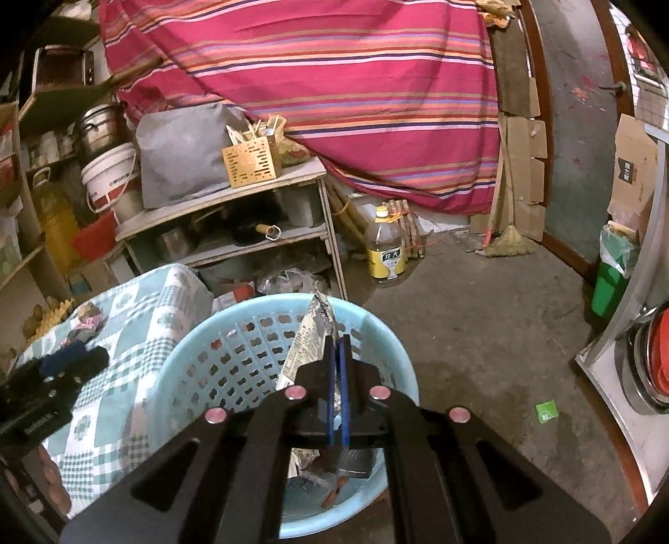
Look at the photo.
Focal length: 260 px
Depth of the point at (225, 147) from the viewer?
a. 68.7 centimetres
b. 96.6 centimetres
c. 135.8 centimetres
a
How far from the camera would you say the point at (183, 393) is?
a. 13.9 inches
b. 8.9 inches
b
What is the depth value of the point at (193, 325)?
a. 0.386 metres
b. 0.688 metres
a
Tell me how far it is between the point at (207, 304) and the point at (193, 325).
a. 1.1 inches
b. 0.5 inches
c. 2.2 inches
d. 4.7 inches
d
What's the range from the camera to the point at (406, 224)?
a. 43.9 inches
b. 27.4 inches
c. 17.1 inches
a
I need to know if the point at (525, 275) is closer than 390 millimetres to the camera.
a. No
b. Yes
a
